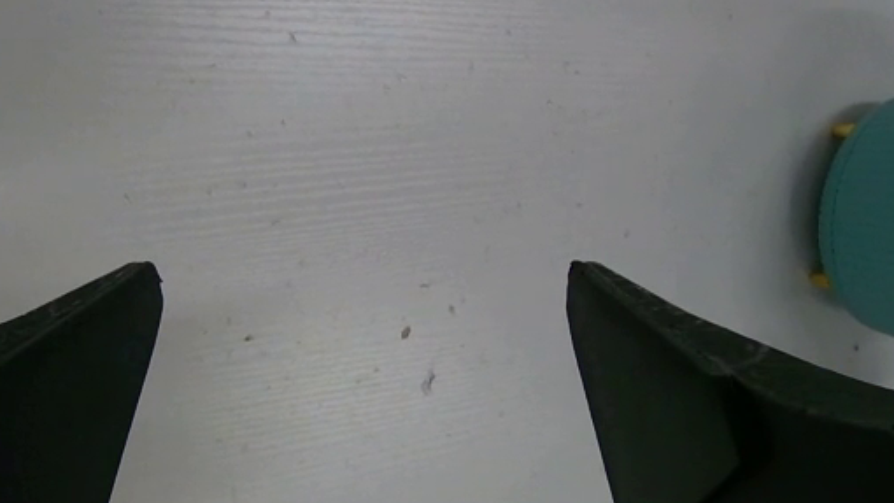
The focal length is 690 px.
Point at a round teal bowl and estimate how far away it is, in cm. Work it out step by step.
Position in the image: (880, 200)
Opposite edges: (879, 106), (879, 328)
Span in the image = 328 - 106 = 222 px
Actual span ≈ 12.4 cm
Distance = focal length * actual span / span in the image = 690 * 12.4 / 222 = 38.5 cm
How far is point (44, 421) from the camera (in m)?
0.102
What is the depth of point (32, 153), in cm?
24.2
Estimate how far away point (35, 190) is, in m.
0.244
